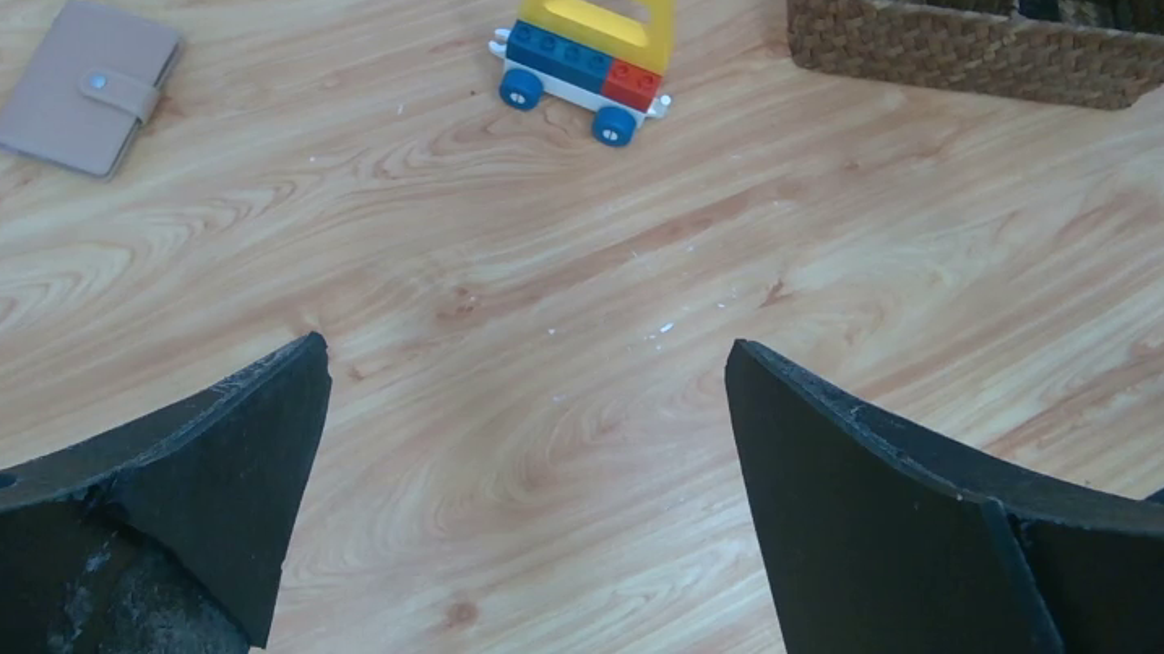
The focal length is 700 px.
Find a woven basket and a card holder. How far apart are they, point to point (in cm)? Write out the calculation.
Woven basket: pixel (906, 17), depth: about 42.8 cm
Card holder: pixel (88, 90), depth: about 41.6 cm
Difference in the image plane: about 49.7 cm
Depth difference = 42.8 - 41.6 = 1.2 cm
Total distance = sqrt(difference in the image plane^2 + depth difference^2) = sqrt(49.7^2 + 1.2^2) = 49.7 cm
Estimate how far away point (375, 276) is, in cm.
42.0
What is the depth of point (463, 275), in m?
0.425
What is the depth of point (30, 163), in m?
0.422
